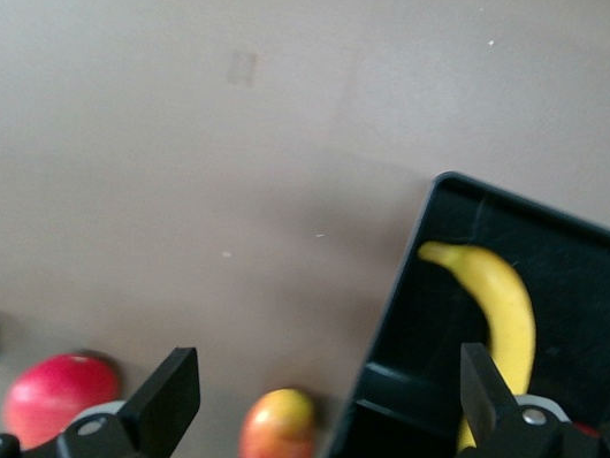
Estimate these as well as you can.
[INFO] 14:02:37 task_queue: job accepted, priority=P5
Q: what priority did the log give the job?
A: The job's priority is P5.
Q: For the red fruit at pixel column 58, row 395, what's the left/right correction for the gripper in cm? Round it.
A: left: 24
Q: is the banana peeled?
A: No, it still has its yellow skin on.
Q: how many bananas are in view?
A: There is one banana.
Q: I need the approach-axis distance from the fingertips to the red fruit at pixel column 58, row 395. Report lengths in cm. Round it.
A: 20
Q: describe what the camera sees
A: A robot gripper's two black fingers are over a beige surface with a banana in a black tray at the right and two reddish fruit-like objects at the bottom left and centre.
